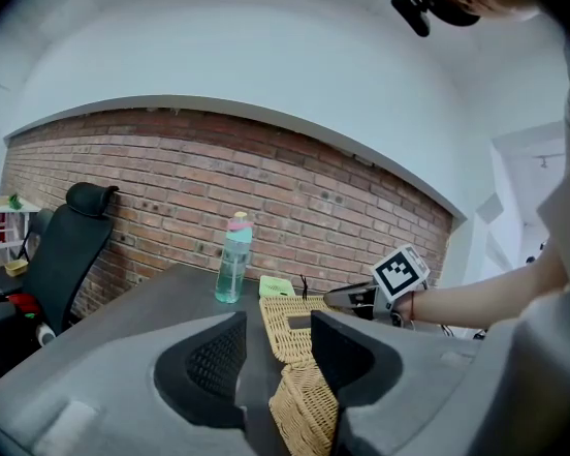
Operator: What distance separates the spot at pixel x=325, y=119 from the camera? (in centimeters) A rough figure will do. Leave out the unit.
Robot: 54
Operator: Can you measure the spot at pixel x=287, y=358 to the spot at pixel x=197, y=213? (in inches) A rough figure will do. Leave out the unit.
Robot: 25
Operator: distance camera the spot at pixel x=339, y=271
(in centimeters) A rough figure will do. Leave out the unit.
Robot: 73
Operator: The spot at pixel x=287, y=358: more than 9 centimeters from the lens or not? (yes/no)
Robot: Yes.
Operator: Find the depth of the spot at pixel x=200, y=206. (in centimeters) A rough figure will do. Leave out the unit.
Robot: 61
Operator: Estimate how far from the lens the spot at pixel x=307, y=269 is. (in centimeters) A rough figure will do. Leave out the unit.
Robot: 70
